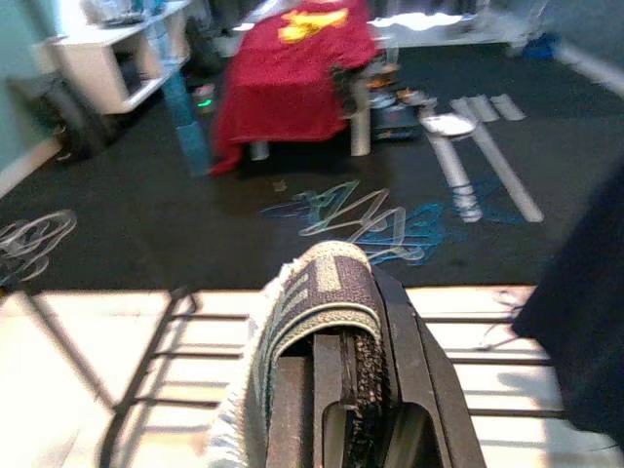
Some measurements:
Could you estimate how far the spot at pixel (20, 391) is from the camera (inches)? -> around 37.2 inches
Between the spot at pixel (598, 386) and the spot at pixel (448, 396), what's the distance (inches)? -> around 25.3 inches
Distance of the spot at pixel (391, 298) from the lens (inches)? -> around 3.4 inches
